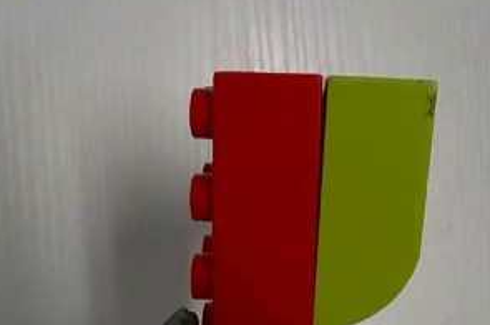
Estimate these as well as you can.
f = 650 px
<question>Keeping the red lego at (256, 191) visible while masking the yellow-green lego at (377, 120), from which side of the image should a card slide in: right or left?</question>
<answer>Right</answer>
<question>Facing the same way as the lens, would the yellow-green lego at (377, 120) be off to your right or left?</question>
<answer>Right</answer>
